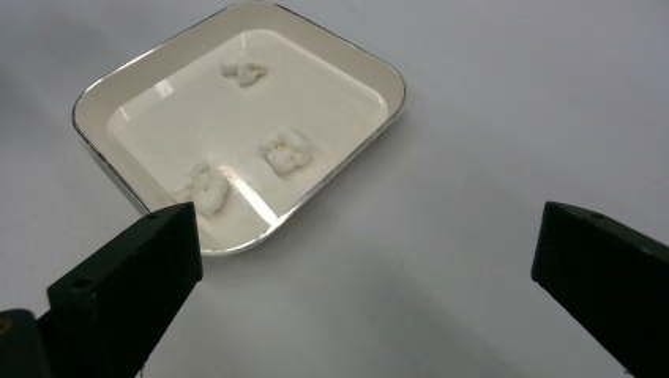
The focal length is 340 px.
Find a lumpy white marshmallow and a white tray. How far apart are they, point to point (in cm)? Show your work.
Lumpy white marshmallow: at (284, 147), depth ≈ 18.3 cm
White tray: at (166, 115), depth ≈ 20.8 cm
Offset in the image plane ≈ 7.9 cm
Depth offset = 20.8 − 18.3 = 2.5 cm
Total distance = √(offset in the image plane² + depth offset²) = √(7.9² + 2.5²) = 8.3 cm
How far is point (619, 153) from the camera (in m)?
0.19
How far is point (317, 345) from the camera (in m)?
0.14
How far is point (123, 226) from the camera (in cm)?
17.2
